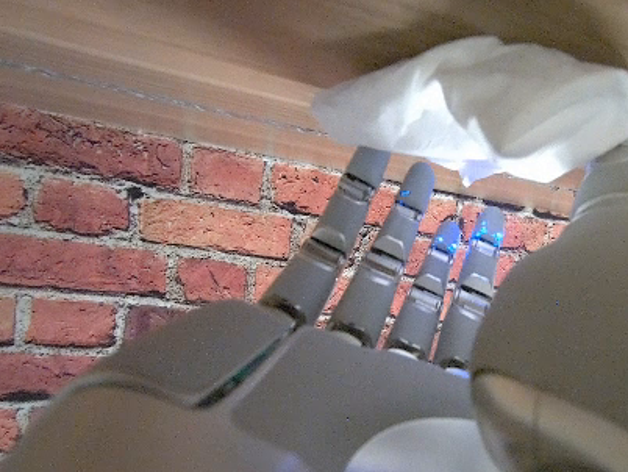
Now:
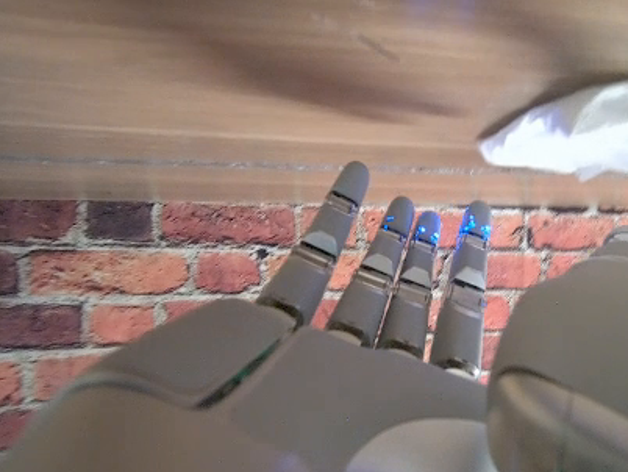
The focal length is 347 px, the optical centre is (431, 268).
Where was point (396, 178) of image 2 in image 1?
[286, 137]
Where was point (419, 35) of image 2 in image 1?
out of view
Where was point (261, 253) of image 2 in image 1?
[133, 193]
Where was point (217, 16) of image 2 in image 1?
out of view
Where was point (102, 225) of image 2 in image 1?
out of view
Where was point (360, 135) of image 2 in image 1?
[179, 66]
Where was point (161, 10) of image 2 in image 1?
out of view
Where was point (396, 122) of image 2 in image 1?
[216, 59]
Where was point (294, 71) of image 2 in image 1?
out of view
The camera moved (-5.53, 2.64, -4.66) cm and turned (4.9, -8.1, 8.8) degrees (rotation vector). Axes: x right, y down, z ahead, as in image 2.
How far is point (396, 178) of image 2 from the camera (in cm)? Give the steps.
In image 1: (286, 137)
Lens distortion: small, but non-square pixels can throw off triangulation
Estimated depth ≈ 36.5 cm
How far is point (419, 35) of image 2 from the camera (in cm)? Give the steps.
In image 1: out of view, so can't triangulate
Estimated depth ≈ 12.0 cm
